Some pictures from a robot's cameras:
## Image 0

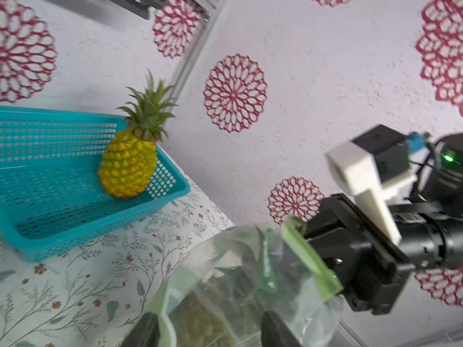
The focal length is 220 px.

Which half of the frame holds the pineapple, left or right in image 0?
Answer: left
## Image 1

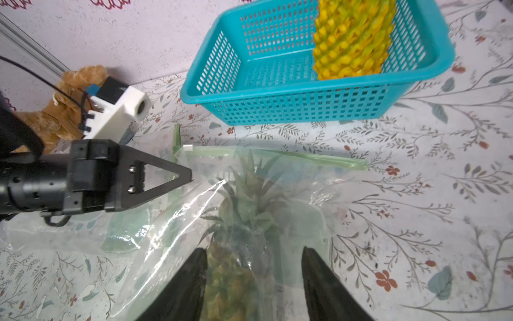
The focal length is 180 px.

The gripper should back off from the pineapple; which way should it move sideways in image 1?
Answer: left
